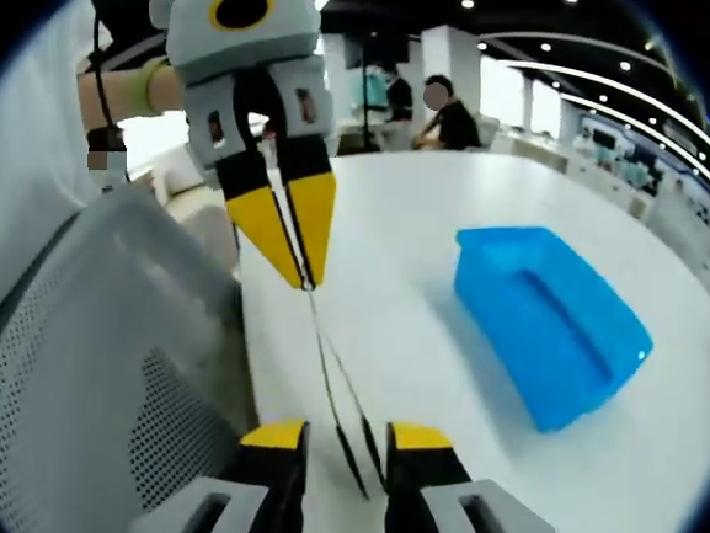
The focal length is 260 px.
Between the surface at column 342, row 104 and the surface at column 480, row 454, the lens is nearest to the surface at column 480, row 454.
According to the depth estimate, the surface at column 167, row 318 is 16 cm from the camera.
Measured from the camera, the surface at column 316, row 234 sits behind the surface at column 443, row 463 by 5 cm.
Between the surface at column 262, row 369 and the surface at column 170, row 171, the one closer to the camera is the surface at column 262, row 369.
